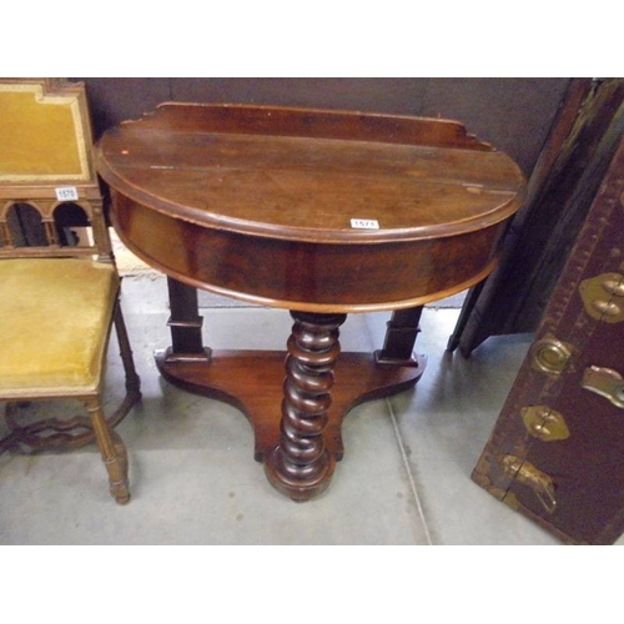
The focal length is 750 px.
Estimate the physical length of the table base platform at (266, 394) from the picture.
The longest visible dimension of the table base platform at (266, 394) is 77 cm.

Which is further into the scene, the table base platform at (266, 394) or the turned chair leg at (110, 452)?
Between the table base platform at (266, 394) and the turned chair leg at (110, 452), the one lying at greater depth is the table base platform.

